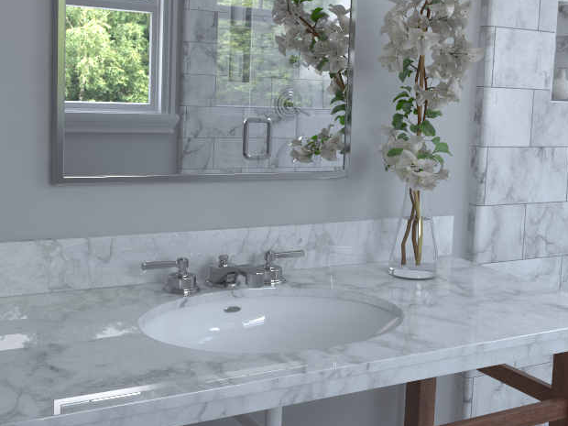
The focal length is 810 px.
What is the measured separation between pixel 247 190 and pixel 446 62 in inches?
21.3

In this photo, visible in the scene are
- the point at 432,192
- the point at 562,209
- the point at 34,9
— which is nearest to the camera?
the point at 34,9

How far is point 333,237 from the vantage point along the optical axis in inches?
78.9

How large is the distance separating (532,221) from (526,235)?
0.31 ft

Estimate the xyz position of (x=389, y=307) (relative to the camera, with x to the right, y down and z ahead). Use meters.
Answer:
(0.22, 0.20, 1.71)

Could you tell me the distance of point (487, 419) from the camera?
1553 millimetres

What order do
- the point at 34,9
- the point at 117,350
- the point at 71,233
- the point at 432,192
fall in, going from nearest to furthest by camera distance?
the point at 117,350
the point at 34,9
the point at 71,233
the point at 432,192

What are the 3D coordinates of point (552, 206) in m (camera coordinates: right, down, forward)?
(1.56, -0.03, 4.60)

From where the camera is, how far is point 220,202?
1872 mm

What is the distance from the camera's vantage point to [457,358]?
1437mm

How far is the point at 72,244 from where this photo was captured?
1716 mm

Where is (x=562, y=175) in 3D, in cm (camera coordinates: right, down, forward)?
(163, -22, 464)

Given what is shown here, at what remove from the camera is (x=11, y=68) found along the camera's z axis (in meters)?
1.62

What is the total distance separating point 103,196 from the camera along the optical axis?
1.75 metres

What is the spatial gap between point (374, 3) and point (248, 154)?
1.65 ft

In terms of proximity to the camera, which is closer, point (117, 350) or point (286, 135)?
point (117, 350)

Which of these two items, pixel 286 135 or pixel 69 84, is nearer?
pixel 69 84

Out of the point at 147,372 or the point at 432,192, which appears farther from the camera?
the point at 432,192

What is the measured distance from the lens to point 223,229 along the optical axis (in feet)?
6.12

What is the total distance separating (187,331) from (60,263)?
0.96ft

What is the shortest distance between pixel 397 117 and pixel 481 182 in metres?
0.43

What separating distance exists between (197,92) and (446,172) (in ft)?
1.87

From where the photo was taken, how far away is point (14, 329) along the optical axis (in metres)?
1.47
